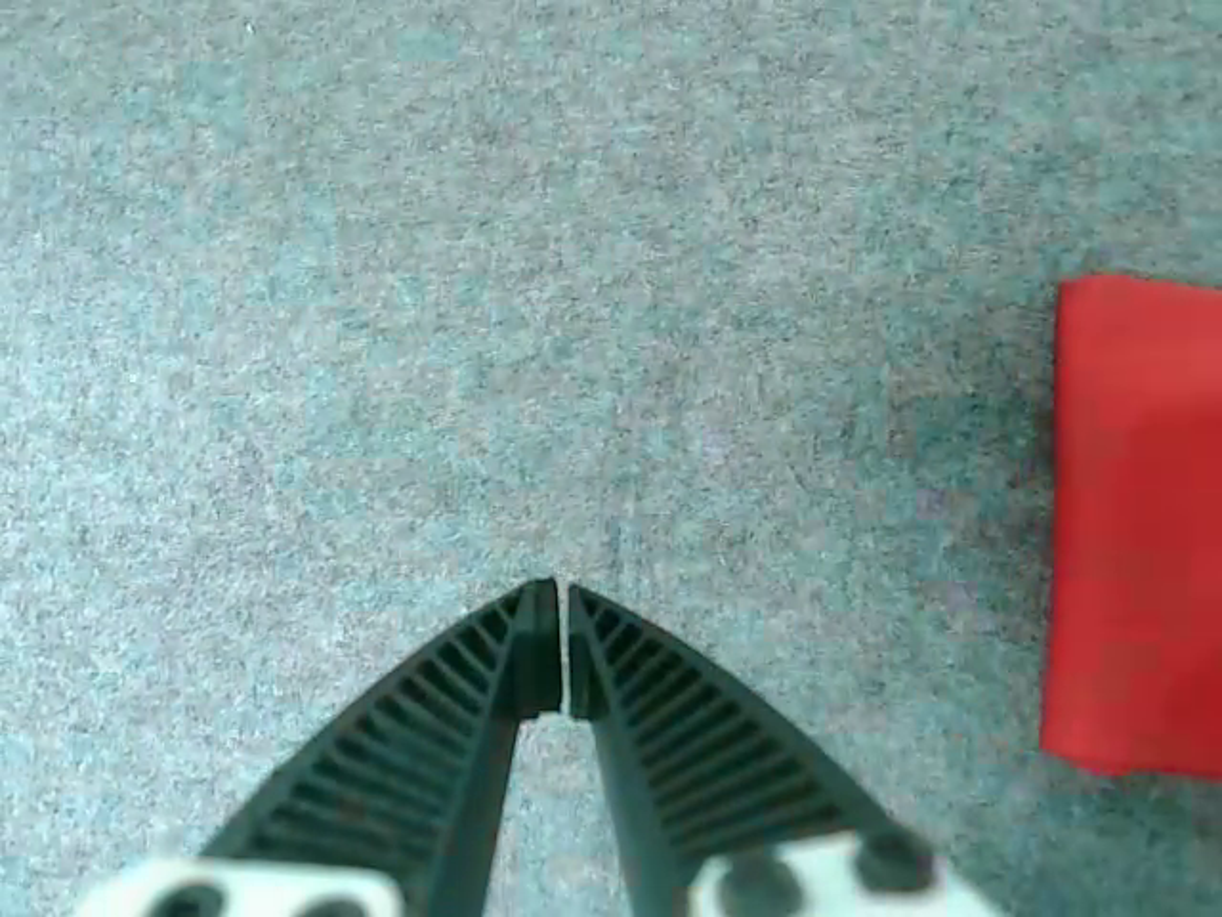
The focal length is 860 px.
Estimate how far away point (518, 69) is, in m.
0.35
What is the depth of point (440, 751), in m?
0.10
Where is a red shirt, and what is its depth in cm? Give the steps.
Pixel: (1135, 535)
Opposite edges: (1131, 277), (1131, 772)
Size in the image = 772 - 277 = 495 px
Physical size ≈ 15.0 cm
Depth = focal length · physical size / size in the image = 860 · 15.0 / 495 = 26.1 cm
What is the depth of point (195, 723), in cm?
33.0
